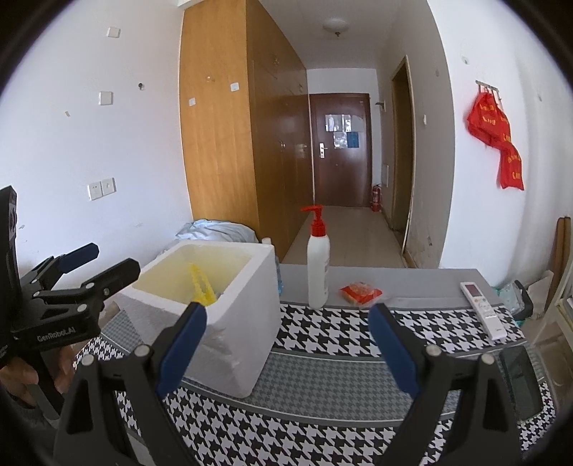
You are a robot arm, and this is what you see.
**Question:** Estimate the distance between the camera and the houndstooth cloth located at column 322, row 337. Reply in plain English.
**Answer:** It's about 13.8 inches away.

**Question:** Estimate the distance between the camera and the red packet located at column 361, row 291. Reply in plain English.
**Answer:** It's about 16.5 inches away.

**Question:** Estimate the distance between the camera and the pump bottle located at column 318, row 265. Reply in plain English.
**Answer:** It's about 15.1 inches away.

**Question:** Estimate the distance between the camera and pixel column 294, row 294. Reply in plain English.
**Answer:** It's about 18.4 inches away.

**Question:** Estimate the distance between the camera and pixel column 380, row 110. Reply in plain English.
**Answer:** It's about 114.9 inches away.

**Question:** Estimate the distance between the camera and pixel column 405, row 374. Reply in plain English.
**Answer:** It's about 2.6 inches away.

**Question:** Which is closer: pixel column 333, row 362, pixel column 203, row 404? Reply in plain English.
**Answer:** Pixel column 203, row 404 is the nearer one.

